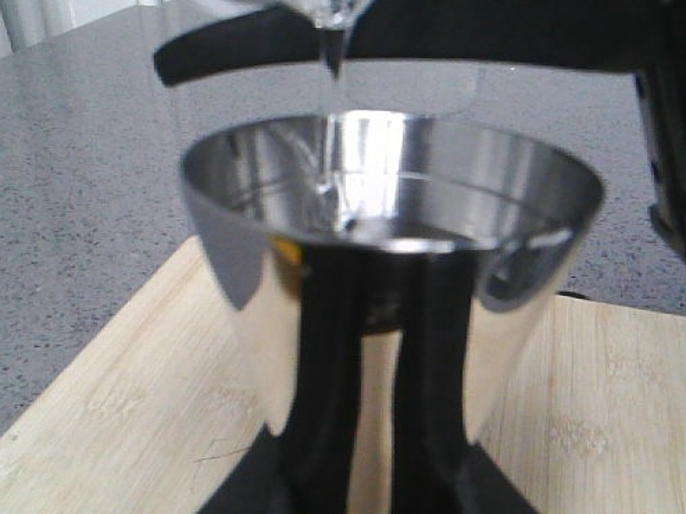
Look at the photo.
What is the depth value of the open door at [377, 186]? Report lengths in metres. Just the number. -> open door not found
